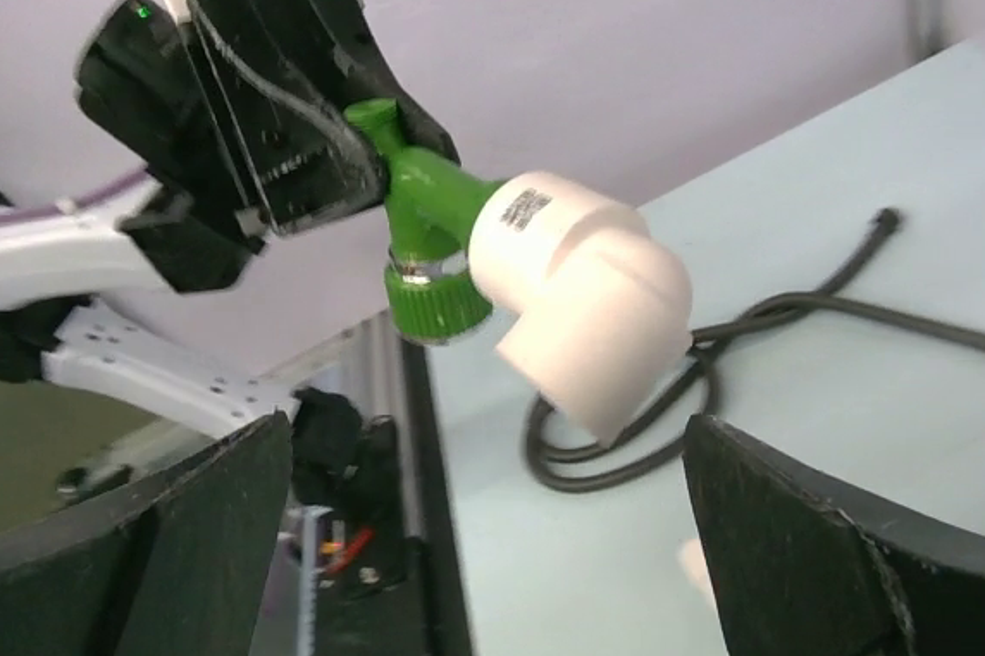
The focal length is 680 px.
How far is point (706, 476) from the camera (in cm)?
13.4
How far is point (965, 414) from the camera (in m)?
0.48
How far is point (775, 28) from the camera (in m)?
0.75
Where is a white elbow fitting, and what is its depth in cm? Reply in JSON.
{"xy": [563, 255], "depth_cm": 14.9}
